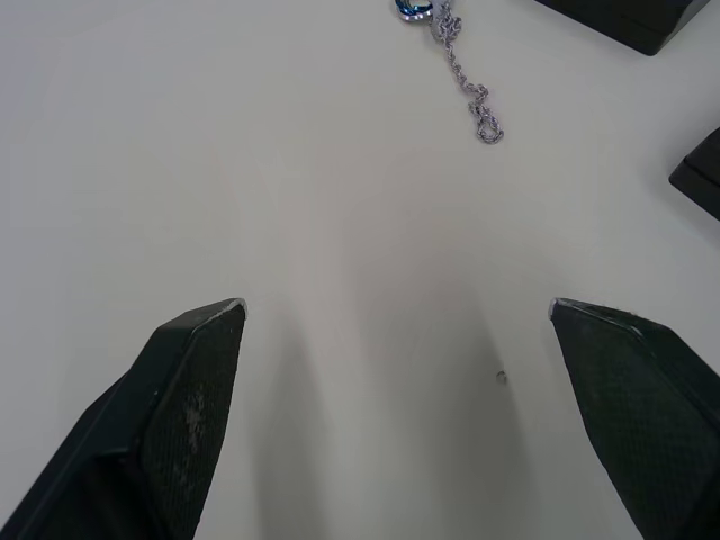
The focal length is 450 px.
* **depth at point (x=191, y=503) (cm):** 6.8
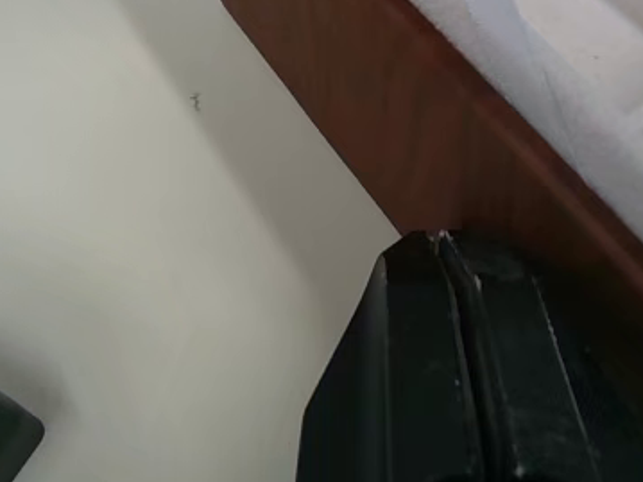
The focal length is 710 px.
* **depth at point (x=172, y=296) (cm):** 12.2
